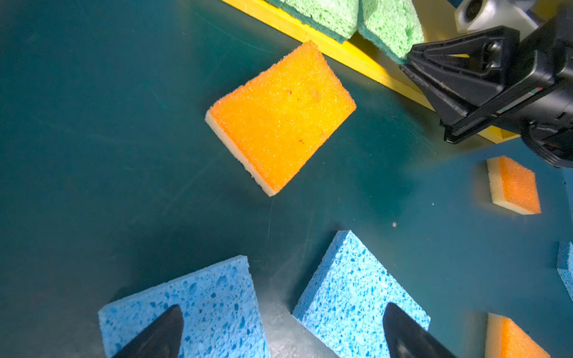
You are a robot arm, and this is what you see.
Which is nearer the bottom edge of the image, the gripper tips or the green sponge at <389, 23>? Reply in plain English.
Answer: The gripper tips are closer to the bottom edge than the green sponge at <389, 23>.
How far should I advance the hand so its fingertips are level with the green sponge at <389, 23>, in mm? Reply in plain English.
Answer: Counting only the direction the gripper points, the green sponge at <389, 23> is ahead of the jaw tips by 166 mm.
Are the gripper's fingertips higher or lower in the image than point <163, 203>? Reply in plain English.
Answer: In the image, the gripper's fingertips appear lower than point <163, 203>.
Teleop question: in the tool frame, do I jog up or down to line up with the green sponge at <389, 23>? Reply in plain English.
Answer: For pointing at the green sponge at <389, 23>, the required vertical shift in the end effector's frame is up.
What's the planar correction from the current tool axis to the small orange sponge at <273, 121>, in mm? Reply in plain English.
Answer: Aligning the claw with the small orange sponge at <273, 121> in the gripper frame takes 5 mm to the left and 67 mm up.
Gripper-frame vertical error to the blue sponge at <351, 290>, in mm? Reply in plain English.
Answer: The TCP, moving up or down in gripper coordinates to center on the blue sponge at <351, 290>, needs to go 46 mm down.
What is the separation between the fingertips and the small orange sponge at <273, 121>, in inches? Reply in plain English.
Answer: The gap from the gripper tips to the small orange sponge at <273, 121> is around 4 in.
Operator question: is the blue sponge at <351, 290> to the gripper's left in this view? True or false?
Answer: false
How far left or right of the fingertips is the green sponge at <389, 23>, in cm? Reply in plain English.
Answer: The lateral offset of the green sponge at <389, 23> from the gripper fingertips is 10 cm to the right.
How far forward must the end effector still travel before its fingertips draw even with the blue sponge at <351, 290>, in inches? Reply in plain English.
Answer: Moving straight along its axis, the tool tip reaches the level of the blue sponge at <351, 290> after 2 in.
